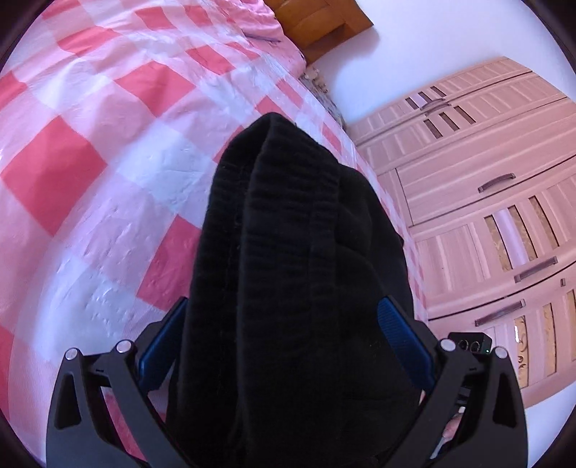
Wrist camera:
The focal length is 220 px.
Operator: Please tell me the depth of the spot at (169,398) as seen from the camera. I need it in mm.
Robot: 77 mm
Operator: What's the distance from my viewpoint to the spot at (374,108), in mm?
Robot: 1451 mm
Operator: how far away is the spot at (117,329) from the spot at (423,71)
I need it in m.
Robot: 1.928 m
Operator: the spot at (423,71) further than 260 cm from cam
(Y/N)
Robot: N
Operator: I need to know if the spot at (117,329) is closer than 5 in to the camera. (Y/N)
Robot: Y
